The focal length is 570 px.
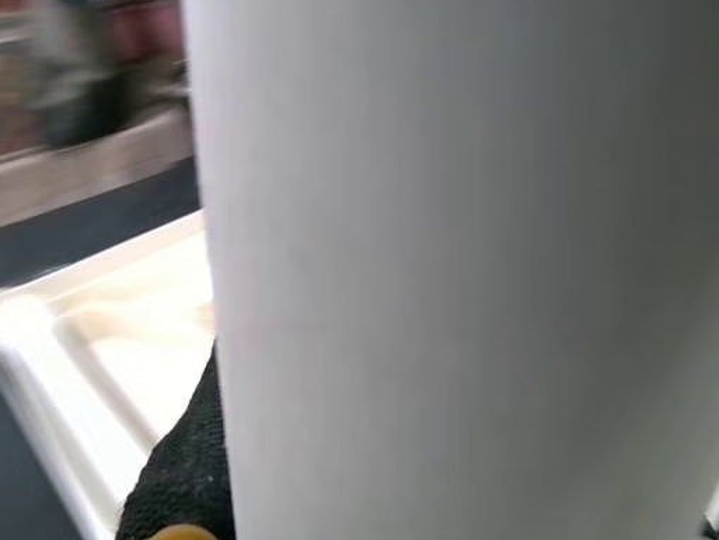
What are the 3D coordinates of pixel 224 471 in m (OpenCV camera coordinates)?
(-0.015, 0.023, 0.064)

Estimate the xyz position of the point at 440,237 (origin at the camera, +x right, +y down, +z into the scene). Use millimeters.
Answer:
(7, -3, 47)

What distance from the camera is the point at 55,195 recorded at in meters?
0.800

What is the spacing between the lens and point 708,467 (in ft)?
0.190

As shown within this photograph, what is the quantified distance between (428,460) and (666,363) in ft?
0.074

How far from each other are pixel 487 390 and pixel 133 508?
0.041 meters

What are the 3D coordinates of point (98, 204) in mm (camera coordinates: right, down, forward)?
(-357, -90, 759)

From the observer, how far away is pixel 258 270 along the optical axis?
5.3 cm

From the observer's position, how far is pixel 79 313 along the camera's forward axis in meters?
0.451

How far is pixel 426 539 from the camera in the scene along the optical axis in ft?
0.183

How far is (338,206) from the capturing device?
0.048 meters

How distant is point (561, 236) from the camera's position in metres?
0.046

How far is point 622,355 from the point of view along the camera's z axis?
4.9 cm

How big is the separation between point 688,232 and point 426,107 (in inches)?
0.93

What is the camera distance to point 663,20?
0.142ft
